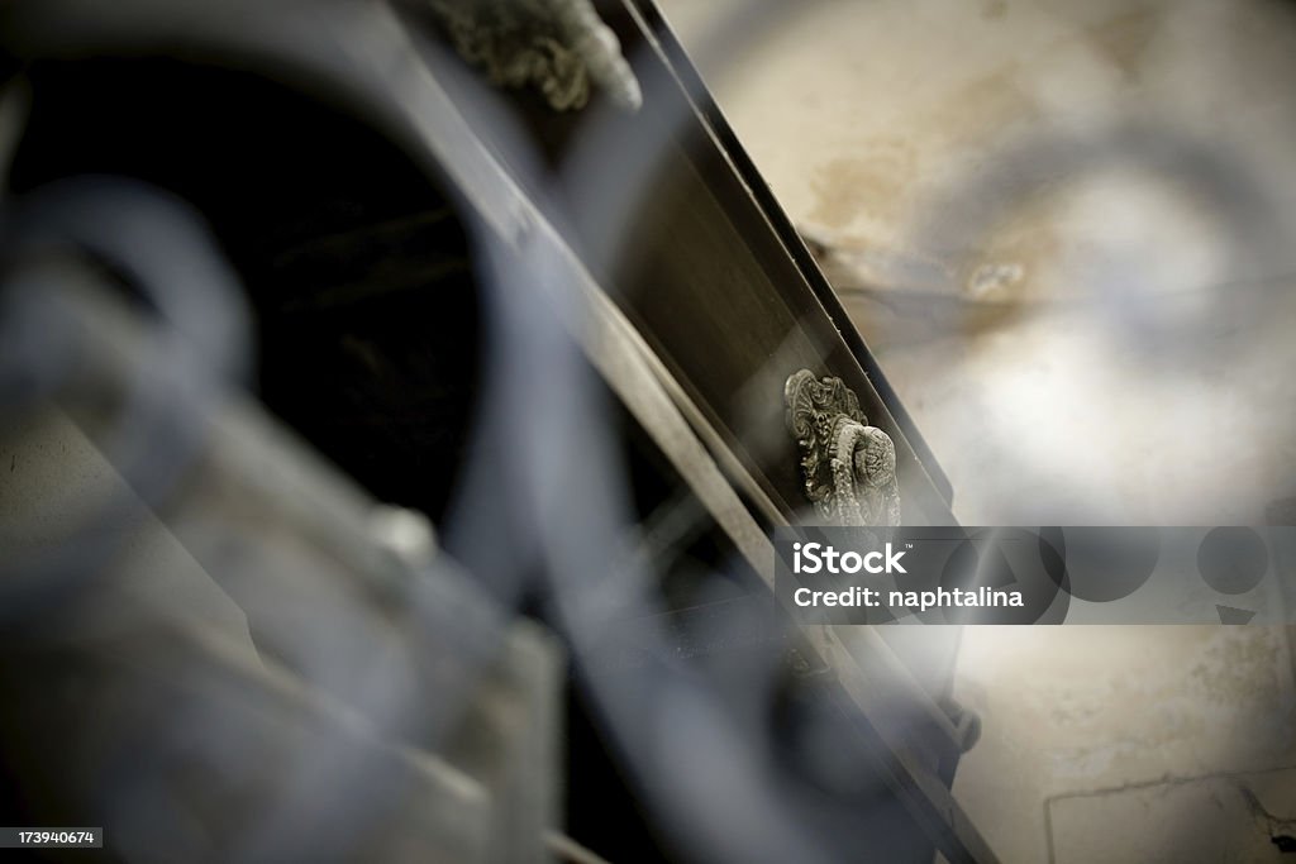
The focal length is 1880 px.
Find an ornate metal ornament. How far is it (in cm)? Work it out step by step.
Position in the image: (842, 453)
Edges: (799, 371), (877, 525)
Apparent size = sqrt((877 - 799)^2 + (525 - 371)^2) = 173 px
True size: about 12.0 cm
Depth = focal length * true size / apparent size = 1880 * 12.0 / 173 = 130.4 cm
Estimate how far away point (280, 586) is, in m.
0.842
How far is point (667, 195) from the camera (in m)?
1.152
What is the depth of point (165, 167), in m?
0.999
